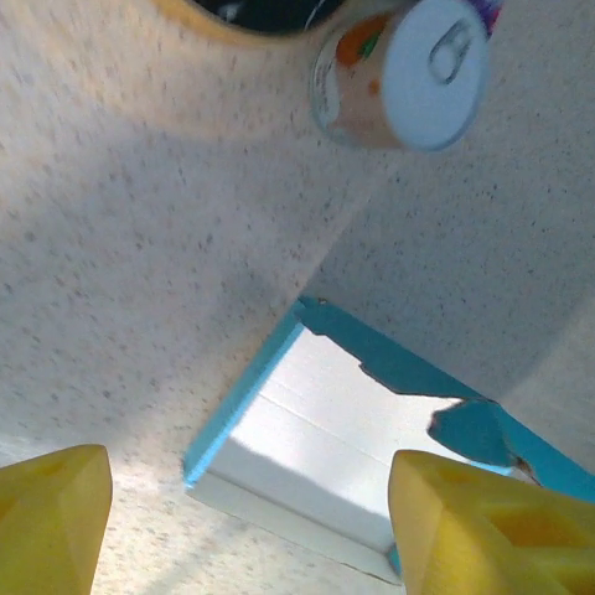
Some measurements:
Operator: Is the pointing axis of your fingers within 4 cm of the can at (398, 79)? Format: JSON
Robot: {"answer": false}
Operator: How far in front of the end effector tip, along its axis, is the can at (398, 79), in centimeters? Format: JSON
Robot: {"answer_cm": 19.2}
